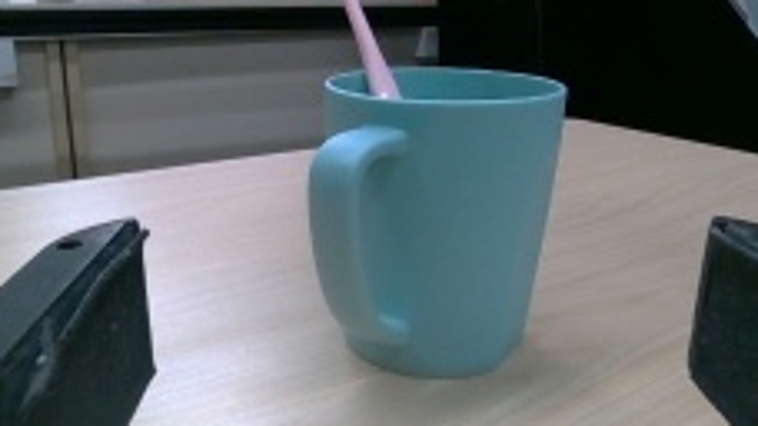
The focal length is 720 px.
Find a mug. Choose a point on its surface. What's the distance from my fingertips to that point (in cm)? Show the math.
Where the fingertips would meet: pixel (411, 261), depth ≈ 11.4 cm
Mug: pixel (443, 221), depth ≈ 23.3 cm
Forward = object depth - fingertip depth = 23.3 - 11.4 = 11.9 cm
Right of the fingertips ≈ 2.1 cm
Down from the fingertips ≈ -0.5 cm
Straight-line distance = sqrt(forward^2 + right^2 + down^2) = sqrt(11.9^2 + 2.1^2 + (-0.5)^2) = 12.1 cm
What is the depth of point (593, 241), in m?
0.401
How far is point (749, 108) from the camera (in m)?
1.292
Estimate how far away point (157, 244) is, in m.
0.386
